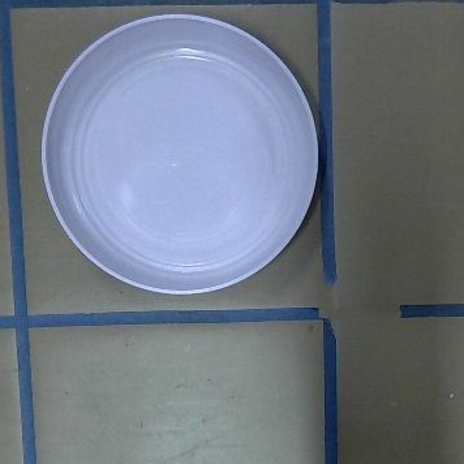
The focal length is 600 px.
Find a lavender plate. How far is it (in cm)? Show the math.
Pixel: (181, 154)
Opposite edges: (42, 154), (317, 154)
Apparent size = 317 − 42 = 275 px
Actual size ≈ 20.2 cm
Distance = focal length × actual size ÷ apparent size = 600 × 20.2 ÷ 275 = 44.1 cm
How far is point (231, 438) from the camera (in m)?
0.49
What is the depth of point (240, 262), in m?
0.46
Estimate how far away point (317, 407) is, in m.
0.49
